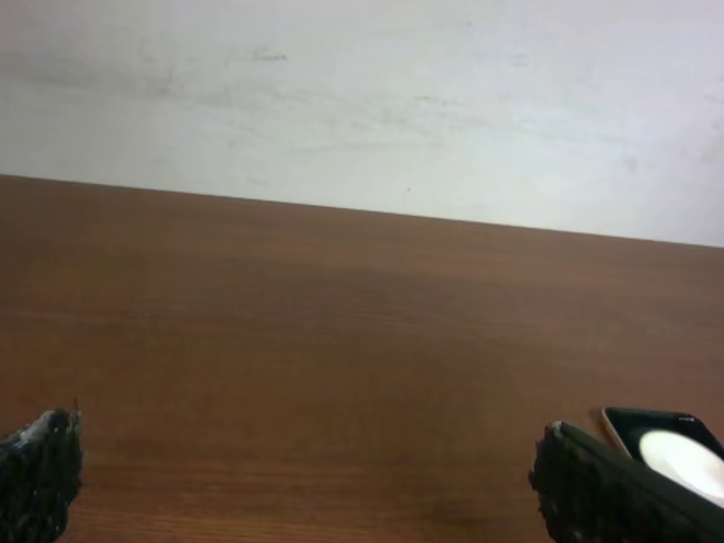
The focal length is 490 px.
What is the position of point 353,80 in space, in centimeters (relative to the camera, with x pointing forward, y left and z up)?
(55.6, 1.0, 21.6)

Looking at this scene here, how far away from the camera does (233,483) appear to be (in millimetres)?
276

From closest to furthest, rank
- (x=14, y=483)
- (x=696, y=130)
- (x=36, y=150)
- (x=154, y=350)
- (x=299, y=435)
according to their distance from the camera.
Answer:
(x=14, y=483) → (x=299, y=435) → (x=154, y=350) → (x=36, y=150) → (x=696, y=130)

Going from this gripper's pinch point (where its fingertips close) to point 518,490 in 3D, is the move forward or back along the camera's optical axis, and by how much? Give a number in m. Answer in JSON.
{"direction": "forward", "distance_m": 0.212}

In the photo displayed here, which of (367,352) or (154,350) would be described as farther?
(367,352)

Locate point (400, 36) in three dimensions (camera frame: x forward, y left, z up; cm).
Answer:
(53.7, -4.1, 25.5)

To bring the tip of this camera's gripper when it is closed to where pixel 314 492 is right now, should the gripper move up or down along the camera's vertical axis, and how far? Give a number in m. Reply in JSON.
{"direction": "down", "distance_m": 0.094}

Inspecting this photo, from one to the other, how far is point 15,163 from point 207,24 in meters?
0.299

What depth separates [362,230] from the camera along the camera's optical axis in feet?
1.943

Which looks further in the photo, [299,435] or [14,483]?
[299,435]

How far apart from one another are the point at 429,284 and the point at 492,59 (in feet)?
0.871

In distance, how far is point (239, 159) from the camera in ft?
1.935

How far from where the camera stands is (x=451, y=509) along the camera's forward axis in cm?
28.8

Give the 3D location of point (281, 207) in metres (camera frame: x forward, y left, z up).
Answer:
(0.615, 0.103, 0.081)

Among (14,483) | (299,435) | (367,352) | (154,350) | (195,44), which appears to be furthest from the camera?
(195,44)

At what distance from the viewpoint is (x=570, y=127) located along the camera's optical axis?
604 millimetres

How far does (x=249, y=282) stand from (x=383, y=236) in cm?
19.3

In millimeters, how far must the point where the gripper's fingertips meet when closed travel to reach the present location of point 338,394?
263

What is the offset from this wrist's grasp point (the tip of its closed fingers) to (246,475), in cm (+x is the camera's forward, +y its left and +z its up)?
(18.7, 5.8, -8.6)

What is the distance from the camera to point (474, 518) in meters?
0.286

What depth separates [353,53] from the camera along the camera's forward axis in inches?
21.31

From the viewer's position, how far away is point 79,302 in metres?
0.392

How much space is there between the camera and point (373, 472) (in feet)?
0.984

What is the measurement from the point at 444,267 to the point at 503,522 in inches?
11.64

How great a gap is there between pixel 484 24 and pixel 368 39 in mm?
125

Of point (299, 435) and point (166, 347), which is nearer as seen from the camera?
point (299, 435)

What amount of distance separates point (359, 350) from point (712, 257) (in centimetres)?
54.2
